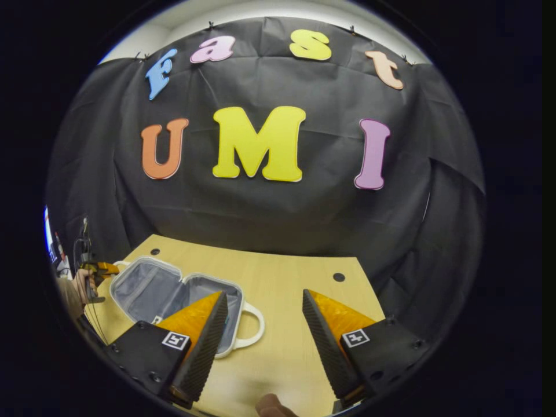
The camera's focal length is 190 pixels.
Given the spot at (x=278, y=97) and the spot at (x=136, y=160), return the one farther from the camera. The spot at (x=136, y=160).
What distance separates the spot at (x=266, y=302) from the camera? 56.8 cm.
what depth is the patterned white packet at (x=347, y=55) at I don't see the patterned white packet anywhere in the frame.
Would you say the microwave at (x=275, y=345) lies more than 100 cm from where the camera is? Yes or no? There isn't a microwave in this view.
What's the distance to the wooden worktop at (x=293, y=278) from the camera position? 70.7 cm.
